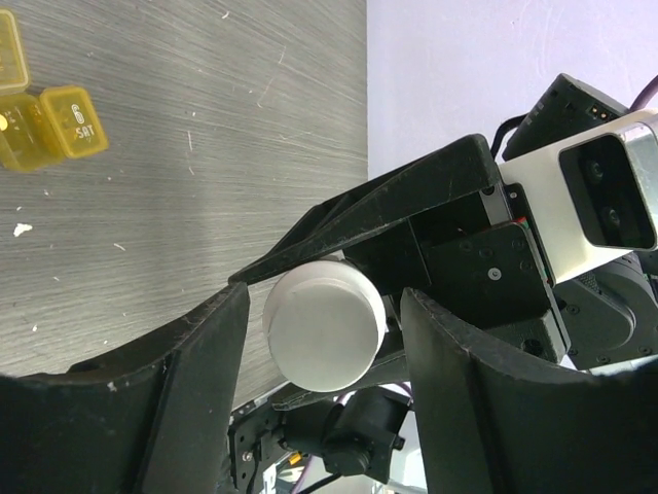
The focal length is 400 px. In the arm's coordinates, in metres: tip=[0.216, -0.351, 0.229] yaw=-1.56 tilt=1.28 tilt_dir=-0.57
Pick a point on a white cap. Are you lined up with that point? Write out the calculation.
White cap: at (323, 314)
Going straight down, the gripper lands at: (323, 294)
Gap right in the image ≈ -0.008 m
Gap up in the image ≈ -0.006 m
Image right, in the arm's axes = (cos(yaw), sin(yaw)) = (cos(-1.56), sin(-1.56)) = (0.011, -1.000)
Image up, in the arm's axes = (-sin(yaw), cos(yaw)) = (1.000, 0.011)
Move = gap right × image right + gap up × image up = -0.008 × (0.011, -1.000) + (-0.006) × (1.000, 0.011) = (-0.006, 0.008) m
New position = tip + move = (0.216, -0.351) + (-0.006, 0.008) = (0.210, -0.343) m
Length of the move = √((-0.006)² + 0.008²) = 0.010 m
Lined up (within 0.02 m)? 0.010 < 0.02, so yes
